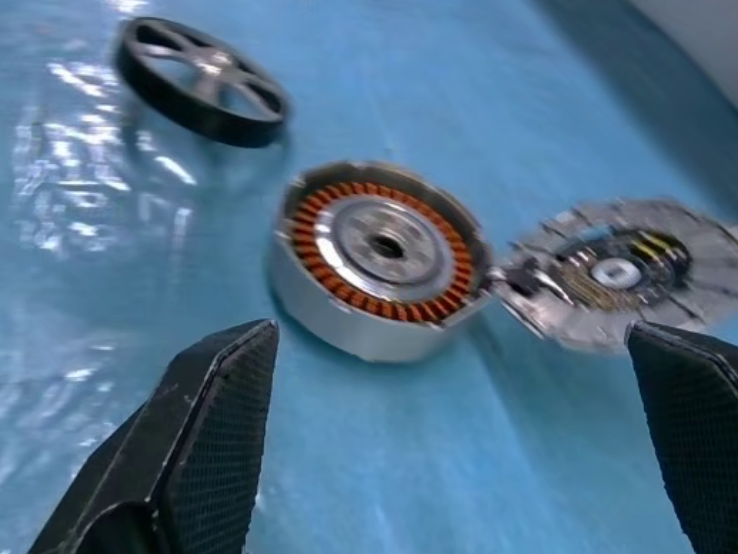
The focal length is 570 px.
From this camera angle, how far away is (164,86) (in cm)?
24.2

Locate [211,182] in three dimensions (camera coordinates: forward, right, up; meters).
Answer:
(0.276, -0.075, 0.046)

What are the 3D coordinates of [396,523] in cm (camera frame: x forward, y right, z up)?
(19.2, 0.9, -8.4)

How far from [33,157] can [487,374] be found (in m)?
0.219

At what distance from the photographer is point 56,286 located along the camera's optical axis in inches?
8.35

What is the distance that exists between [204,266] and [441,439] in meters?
0.119

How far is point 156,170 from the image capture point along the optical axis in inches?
10.59

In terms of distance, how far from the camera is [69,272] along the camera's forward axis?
0.716 ft

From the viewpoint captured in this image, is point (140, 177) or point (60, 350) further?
point (140, 177)

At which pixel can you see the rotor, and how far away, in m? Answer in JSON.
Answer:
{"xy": [203, 77], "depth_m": 0.276}

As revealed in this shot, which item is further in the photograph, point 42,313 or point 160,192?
point 160,192

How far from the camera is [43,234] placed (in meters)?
0.226

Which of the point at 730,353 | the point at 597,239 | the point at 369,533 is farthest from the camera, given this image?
the point at 597,239

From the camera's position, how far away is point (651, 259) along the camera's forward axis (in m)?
0.219

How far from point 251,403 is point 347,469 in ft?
0.391

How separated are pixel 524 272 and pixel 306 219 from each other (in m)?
0.089

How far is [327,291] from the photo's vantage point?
7.95 inches

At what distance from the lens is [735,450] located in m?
0.070
